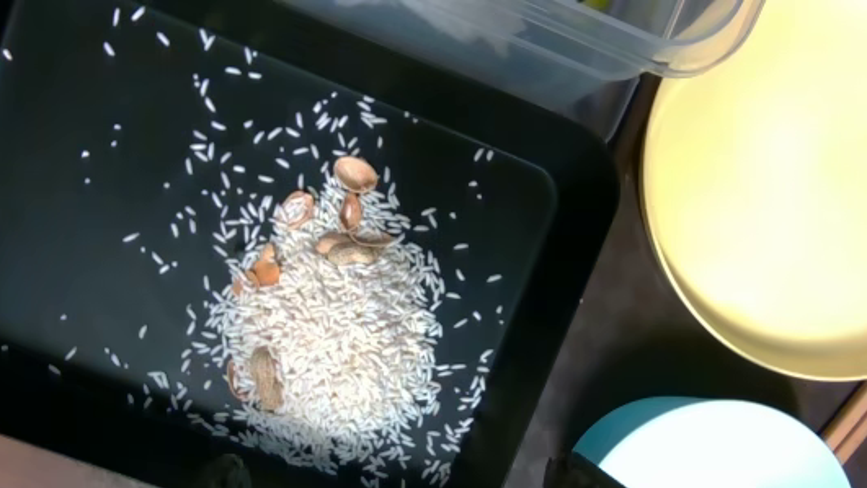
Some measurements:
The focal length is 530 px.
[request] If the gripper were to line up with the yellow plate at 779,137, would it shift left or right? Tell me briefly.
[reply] Hmm, right.
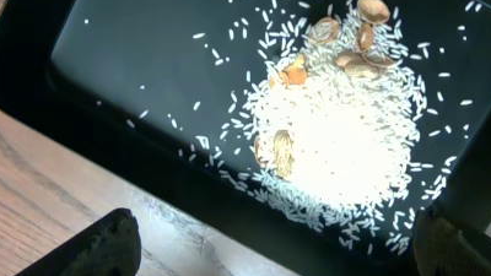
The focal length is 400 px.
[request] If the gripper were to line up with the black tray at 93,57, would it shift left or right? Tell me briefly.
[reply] Hmm, left.
